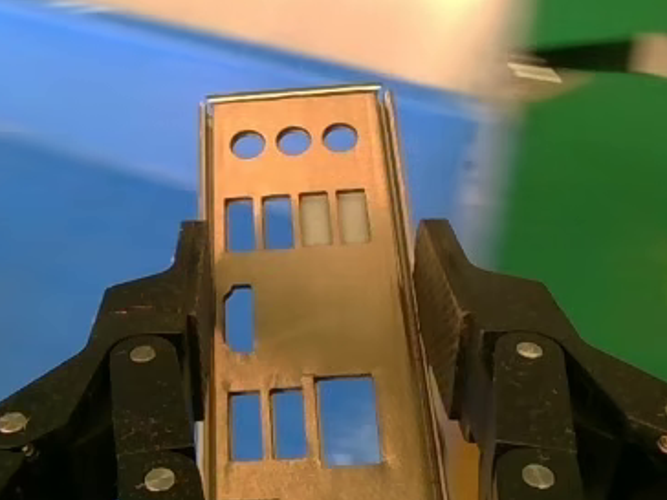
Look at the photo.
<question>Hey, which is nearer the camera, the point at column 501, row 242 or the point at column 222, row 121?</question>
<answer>the point at column 222, row 121</answer>
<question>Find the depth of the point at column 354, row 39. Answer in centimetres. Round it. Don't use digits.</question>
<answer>forty-two centimetres</answer>
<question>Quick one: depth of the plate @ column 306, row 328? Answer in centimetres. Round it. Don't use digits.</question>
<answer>sixteen centimetres</answer>
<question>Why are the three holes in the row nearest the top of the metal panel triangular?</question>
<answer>They are round, not triangular.</answer>
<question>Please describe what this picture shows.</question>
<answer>A metal panel with round and rectangular cutouts is positioned between two black gripper jaws, above a blurred blue and green background.</answer>
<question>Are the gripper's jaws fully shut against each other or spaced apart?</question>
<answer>Spaced apart.</answer>
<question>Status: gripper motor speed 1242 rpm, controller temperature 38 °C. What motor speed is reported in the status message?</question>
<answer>The reported gripper motor speed is 1242 rpm.</answer>
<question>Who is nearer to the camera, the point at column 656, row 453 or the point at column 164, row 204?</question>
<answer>the point at column 656, row 453</answer>
